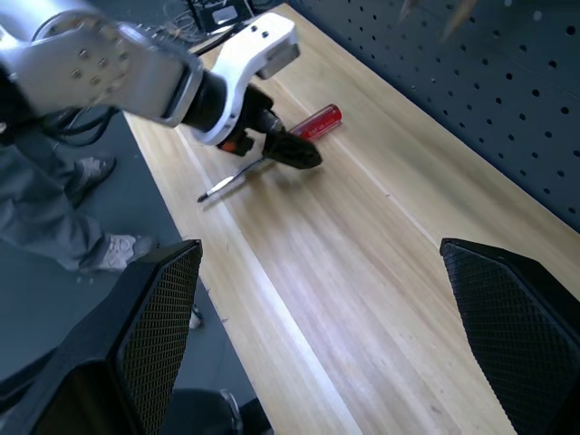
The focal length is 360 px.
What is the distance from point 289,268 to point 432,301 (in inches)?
4.67

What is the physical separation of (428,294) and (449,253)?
20.0 cm

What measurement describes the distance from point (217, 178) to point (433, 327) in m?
0.250

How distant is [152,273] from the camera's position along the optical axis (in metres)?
0.075

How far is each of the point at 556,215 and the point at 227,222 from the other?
28.9 centimetres

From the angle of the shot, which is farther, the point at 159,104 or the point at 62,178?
the point at 62,178

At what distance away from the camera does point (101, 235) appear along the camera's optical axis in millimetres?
1048

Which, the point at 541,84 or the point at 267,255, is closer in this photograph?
the point at 541,84

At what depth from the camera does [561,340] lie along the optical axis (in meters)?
0.060

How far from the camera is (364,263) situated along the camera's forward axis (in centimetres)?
30.4

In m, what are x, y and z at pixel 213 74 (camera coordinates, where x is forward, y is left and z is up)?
(0.287, 0.058, 0.115)

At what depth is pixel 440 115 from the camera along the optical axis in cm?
36.1

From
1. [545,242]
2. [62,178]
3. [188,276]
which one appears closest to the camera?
[188,276]

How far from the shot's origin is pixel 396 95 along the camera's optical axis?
1.300ft

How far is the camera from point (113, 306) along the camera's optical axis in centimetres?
6.7

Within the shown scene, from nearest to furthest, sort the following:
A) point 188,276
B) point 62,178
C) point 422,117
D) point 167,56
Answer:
point 188,276 → point 167,56 → point 422,117 → point 62,178

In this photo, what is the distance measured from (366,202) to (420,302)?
10.2cm

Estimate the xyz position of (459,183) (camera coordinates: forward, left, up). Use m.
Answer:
(0.326, -0.160, 0.031)

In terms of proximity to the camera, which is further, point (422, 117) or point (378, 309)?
point (422, 117)

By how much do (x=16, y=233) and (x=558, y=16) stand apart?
107.9 cm

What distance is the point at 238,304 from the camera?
0.304 metres

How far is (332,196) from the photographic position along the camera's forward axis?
0.344m

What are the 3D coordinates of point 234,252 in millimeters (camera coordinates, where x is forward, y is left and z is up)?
(332, 47, -33)
